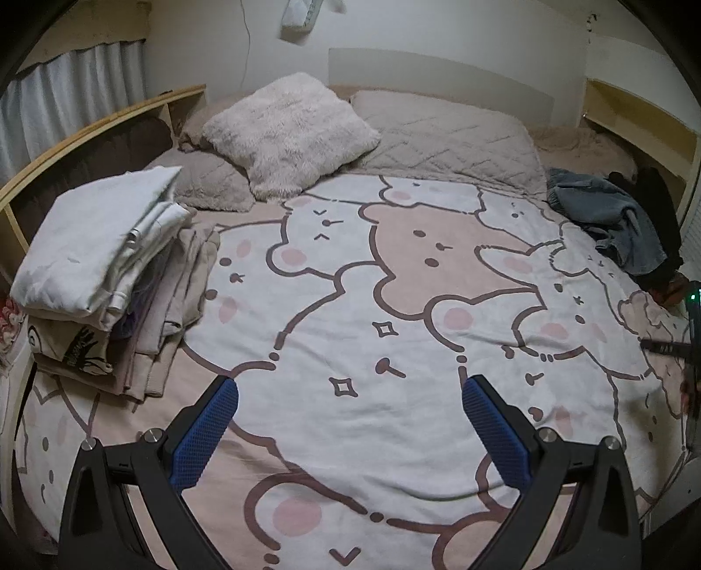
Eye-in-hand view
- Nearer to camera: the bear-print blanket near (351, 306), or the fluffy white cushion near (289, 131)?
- the bear-print blanket
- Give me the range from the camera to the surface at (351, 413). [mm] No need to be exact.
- ~273 mm
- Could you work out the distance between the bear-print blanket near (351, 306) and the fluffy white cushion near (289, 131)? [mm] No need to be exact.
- ~472 mm
